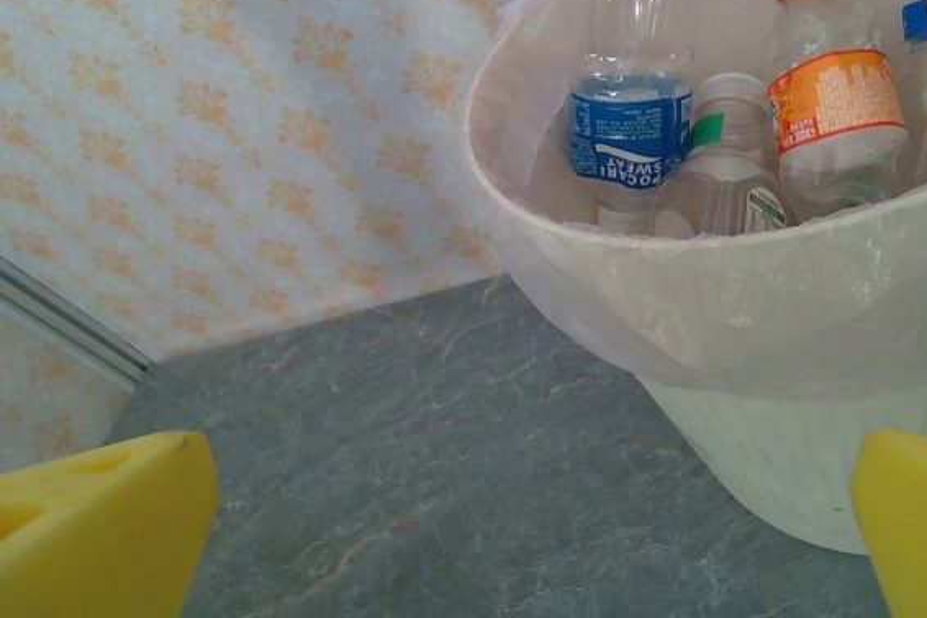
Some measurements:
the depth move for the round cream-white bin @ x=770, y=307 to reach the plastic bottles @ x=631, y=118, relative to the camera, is farther
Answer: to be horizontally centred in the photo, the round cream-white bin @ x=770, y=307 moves left.
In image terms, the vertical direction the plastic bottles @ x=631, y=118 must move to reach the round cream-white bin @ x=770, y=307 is down.
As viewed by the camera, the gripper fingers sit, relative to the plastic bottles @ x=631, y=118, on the left.
